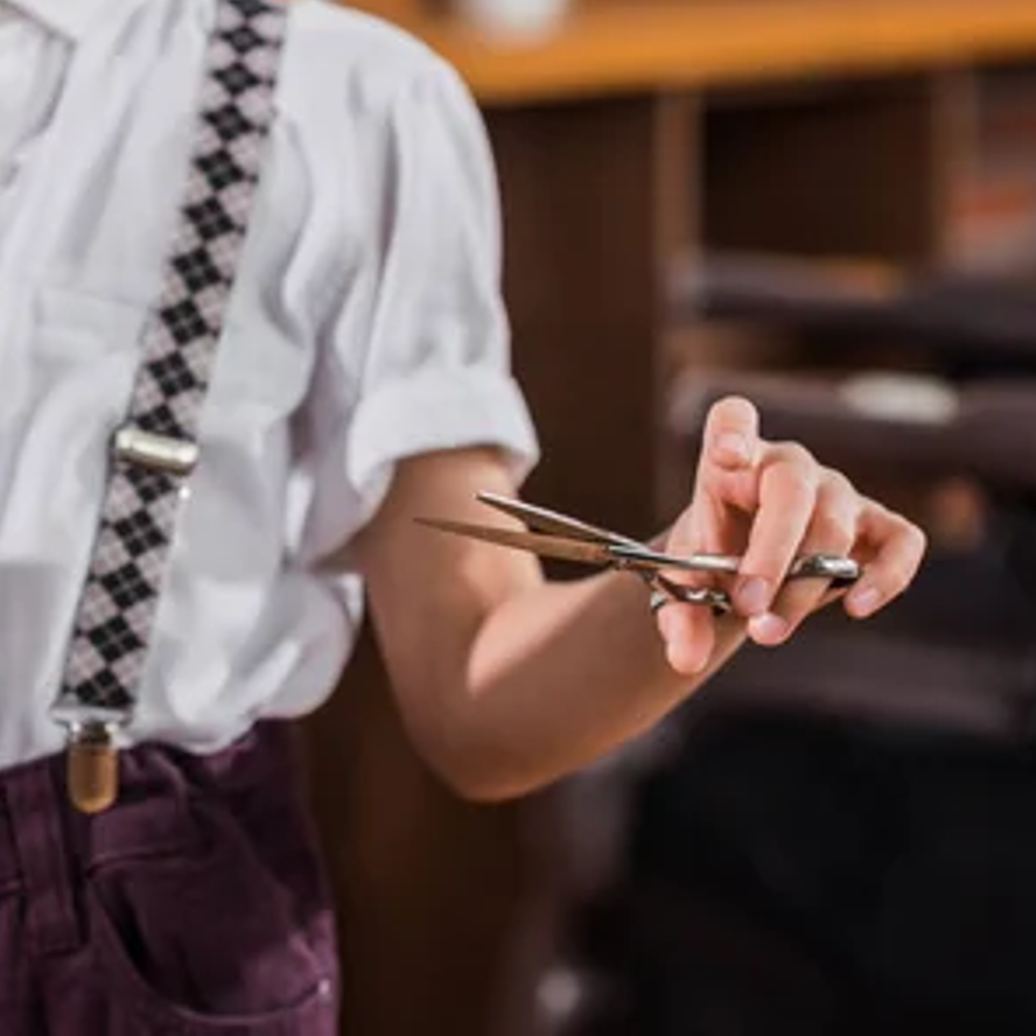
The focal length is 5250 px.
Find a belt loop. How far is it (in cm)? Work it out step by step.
Position in the image: (47, 855)
Edge pixels: (36, 764), (57, 950)
Span in the image = sqrt((57 - 36)**2 + (950 - 764)**2) = 187 px
Physical span ~ 6.4 cm
Depth = focal length * physical span / span in the image = 5250 * 6.4 / 187 = 179.7 cm
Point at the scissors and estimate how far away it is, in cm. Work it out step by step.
Position in the image: (624, 554)
Edge pixels: (421, 519), (848, 586)
Span in the image = sqrt((848 - 421)**2 + (586 - 519)**2) = 432 px
Physical span ~ 13.9 cm
Depth = focal length * physical span / span in the image = 5250 * 13.9 / 432 = 168.9 cm
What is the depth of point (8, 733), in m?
1.793
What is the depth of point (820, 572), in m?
1.636
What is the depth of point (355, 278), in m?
1.796
